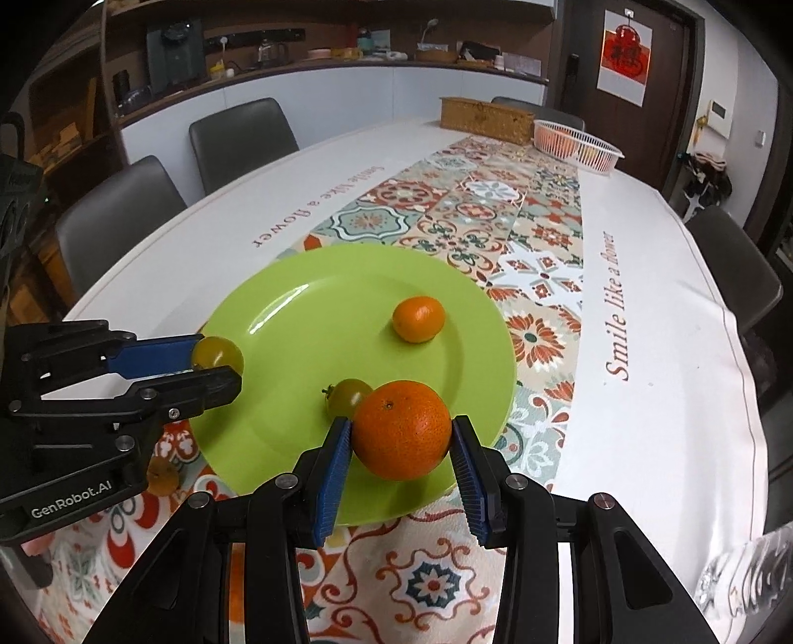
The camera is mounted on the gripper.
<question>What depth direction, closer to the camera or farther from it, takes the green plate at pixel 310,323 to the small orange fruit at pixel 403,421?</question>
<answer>closer</answer>
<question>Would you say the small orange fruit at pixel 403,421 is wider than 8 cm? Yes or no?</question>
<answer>no</answer>
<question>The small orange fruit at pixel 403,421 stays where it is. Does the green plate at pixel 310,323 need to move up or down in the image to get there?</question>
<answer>down</answer>
